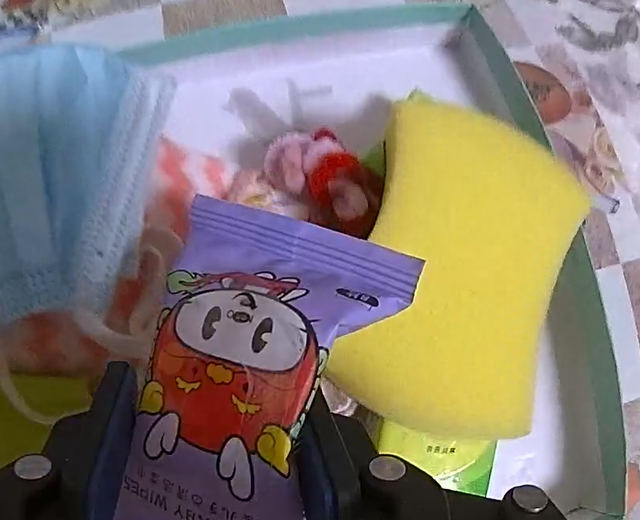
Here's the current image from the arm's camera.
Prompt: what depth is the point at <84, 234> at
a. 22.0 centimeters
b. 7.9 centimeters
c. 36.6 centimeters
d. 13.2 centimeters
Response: d.

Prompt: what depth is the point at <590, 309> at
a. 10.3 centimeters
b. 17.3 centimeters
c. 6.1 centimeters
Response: b.

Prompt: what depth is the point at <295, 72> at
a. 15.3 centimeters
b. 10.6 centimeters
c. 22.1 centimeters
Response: c.

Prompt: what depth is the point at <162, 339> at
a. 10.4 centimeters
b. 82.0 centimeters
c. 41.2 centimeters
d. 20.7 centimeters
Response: a.

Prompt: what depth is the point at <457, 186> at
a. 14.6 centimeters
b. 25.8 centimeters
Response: a.

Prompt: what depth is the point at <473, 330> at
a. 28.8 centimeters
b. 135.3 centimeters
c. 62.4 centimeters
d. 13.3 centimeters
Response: d.

